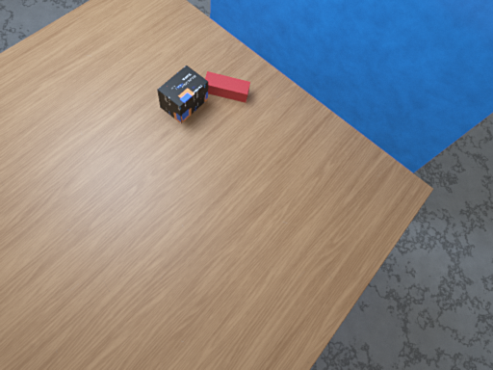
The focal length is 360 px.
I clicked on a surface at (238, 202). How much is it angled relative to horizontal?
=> 0°
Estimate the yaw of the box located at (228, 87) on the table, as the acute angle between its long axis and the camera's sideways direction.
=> 11°
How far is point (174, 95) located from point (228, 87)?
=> 16 centimeters
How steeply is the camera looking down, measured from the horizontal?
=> 66°
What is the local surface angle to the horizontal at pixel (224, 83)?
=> 2°
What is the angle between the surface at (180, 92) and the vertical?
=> 90°
